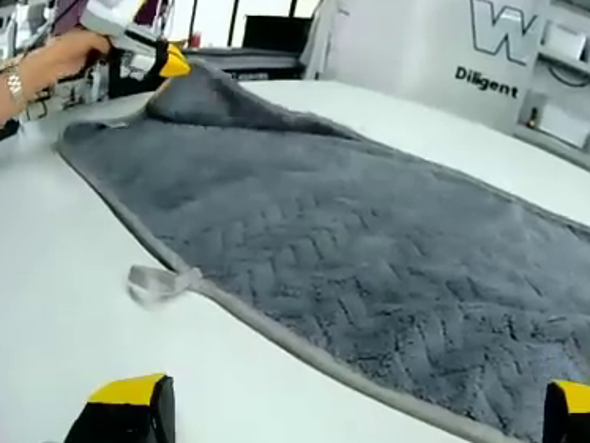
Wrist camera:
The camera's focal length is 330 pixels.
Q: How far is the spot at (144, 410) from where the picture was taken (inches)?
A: 3.1
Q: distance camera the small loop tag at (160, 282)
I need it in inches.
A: 6.9
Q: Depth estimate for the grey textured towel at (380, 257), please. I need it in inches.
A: 8.4
